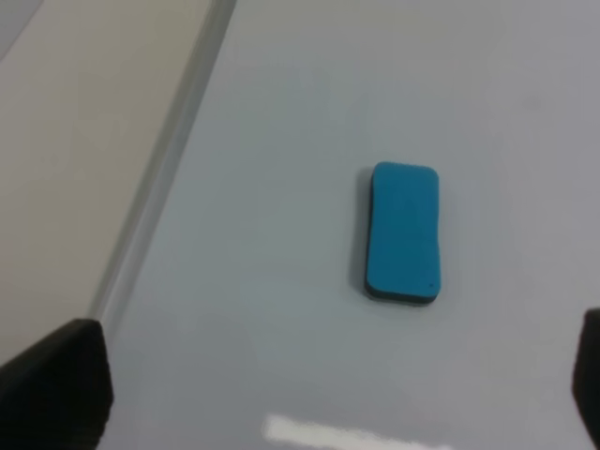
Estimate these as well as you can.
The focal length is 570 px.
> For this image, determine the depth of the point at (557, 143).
47.1 cm
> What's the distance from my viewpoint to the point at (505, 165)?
45.5 cm
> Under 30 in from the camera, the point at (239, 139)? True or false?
True
